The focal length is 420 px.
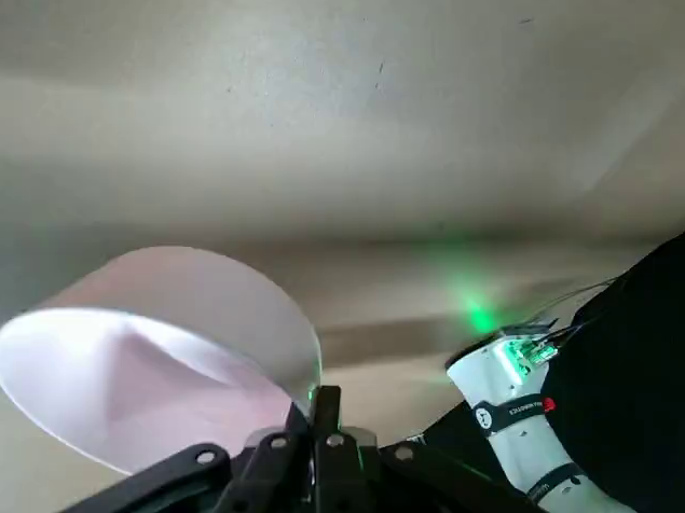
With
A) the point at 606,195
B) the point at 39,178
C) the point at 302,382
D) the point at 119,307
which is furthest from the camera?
the point at 606,195

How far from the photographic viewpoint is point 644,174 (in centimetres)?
47.8

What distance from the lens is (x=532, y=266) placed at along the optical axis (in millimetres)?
577

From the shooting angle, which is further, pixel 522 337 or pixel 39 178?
pixel 522 337

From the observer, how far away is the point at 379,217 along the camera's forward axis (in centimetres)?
38.3

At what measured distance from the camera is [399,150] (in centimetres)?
32.7

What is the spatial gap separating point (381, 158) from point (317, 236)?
0.09m

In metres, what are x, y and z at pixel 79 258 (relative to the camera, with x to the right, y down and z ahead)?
(-0.195, 0.001, 0.308)

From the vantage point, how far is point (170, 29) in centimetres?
21.2

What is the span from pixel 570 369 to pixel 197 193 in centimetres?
75.0

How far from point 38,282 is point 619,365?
2.701 ft

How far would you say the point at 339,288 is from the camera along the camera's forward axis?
455mm

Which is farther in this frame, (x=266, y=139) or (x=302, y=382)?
(x=266, y=139)

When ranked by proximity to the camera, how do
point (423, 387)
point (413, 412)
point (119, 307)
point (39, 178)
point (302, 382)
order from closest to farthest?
point (119, 307)
point (302, 382)
point (39, 178)
point (423, 387)
point (413, 412)

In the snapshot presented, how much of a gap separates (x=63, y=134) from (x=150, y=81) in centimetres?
6.0

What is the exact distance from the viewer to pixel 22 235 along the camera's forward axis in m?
0.28

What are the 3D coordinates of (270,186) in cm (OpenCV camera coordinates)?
(-5.4, -5.2, 31.4)

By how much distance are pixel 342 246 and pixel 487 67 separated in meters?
0.19

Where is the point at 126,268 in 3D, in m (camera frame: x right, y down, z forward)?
(-0.070, 0.004, 0.135)

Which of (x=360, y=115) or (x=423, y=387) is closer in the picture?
(x=360, y=115)

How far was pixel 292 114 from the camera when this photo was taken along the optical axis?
10.72 inches

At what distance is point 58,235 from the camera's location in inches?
11.29

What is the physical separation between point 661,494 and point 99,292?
85.2 centimetres
